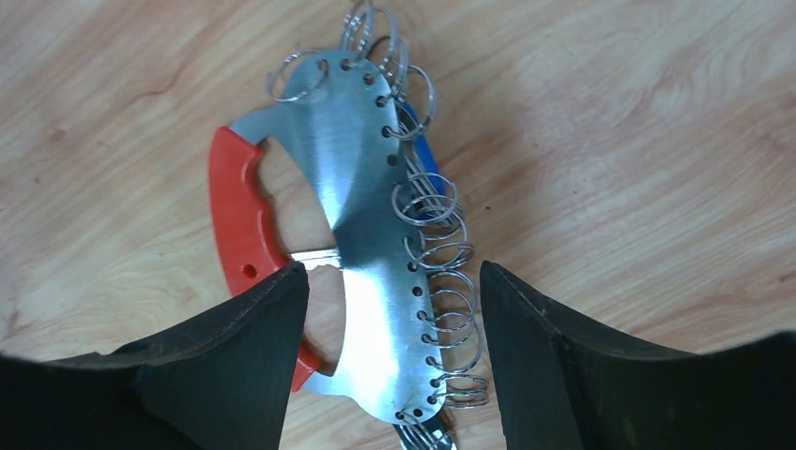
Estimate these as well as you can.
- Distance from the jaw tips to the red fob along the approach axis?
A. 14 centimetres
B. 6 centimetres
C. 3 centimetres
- C
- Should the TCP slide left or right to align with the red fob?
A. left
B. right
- A
